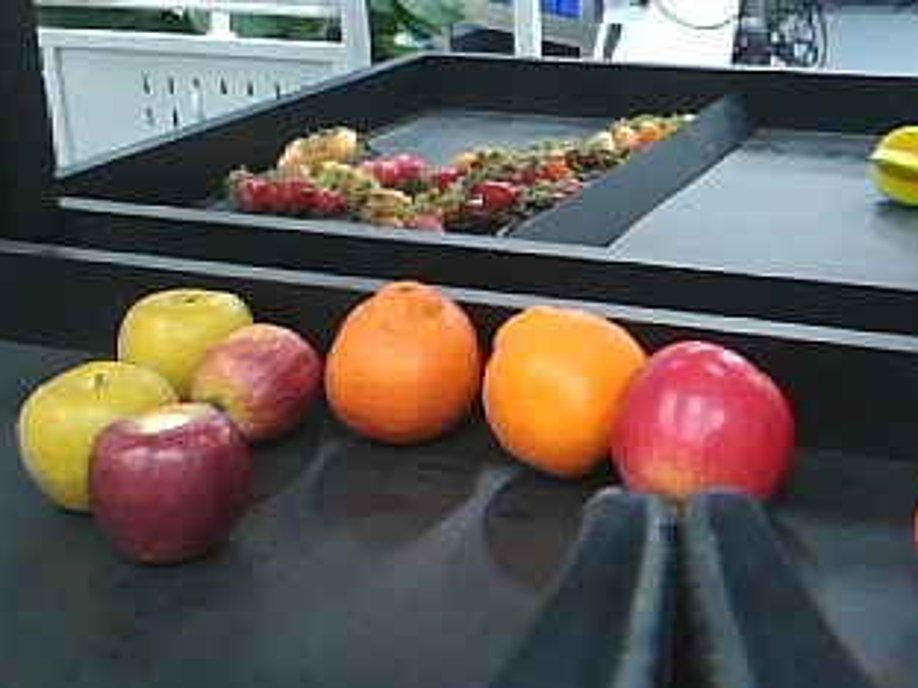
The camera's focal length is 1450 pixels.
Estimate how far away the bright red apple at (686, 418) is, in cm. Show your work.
Real size ≈ 9.2 cm
Edge pixels: (616, 416), (793, 422)
Size in pixels = √((793 - 616)² + (422 - 416)²) = 177 px
Distance = focal length · real size / size in pixels = 1450 · 9.2 / 177 = 75.4 cm
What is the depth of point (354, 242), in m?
1.064
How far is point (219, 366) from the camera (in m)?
0.865
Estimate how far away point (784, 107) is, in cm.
166.7
